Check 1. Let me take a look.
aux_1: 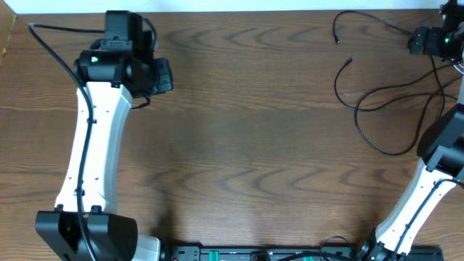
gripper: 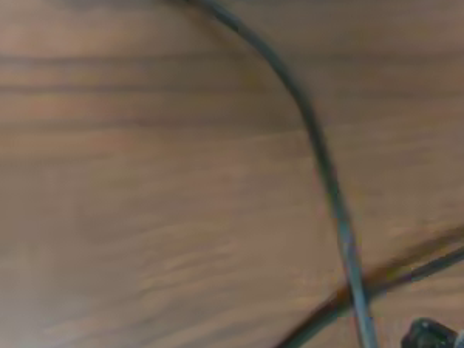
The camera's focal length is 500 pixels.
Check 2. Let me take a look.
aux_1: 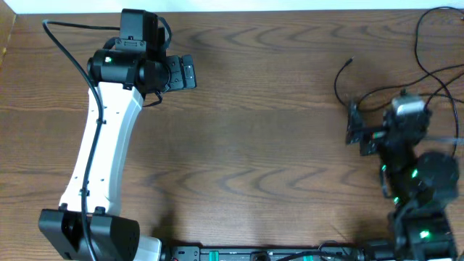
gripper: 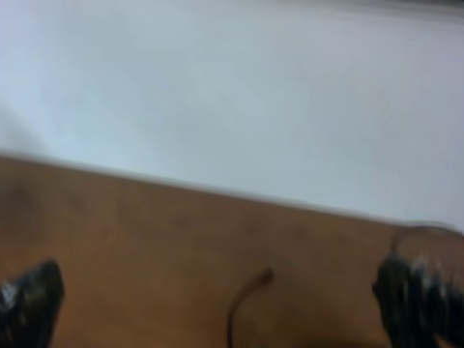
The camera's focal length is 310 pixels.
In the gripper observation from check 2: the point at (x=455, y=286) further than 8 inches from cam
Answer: yes
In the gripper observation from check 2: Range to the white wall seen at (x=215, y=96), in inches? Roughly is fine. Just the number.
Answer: 22
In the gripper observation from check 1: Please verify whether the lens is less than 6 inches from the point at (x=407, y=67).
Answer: no
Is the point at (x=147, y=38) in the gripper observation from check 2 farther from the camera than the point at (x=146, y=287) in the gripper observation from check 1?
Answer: yes
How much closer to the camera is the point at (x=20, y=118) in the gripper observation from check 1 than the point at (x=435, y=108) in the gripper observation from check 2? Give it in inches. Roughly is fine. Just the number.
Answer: 13
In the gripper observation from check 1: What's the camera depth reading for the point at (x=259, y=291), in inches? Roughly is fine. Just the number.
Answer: 8
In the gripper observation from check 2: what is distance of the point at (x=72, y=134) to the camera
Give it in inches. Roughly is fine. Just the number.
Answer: 25
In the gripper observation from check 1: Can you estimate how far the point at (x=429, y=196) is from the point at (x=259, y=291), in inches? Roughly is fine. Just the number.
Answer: 3
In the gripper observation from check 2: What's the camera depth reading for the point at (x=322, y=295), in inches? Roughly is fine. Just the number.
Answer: 19
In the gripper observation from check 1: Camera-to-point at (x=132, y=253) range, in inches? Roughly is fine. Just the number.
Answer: 8
